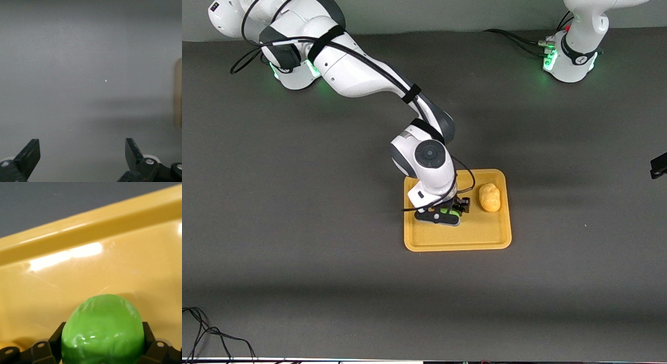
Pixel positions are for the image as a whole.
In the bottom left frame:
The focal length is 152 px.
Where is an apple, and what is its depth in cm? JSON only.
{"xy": [103, 330], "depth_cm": 11.1}
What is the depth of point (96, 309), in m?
0.125
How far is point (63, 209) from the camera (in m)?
0.185
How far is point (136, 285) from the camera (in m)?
0.177
